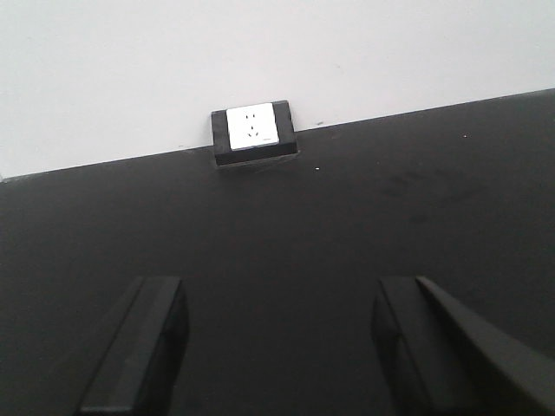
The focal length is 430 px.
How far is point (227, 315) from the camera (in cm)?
47.5
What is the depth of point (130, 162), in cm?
81.0
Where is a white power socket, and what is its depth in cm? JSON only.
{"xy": [251, 125], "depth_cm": 76.3}
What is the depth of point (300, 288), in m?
0.495
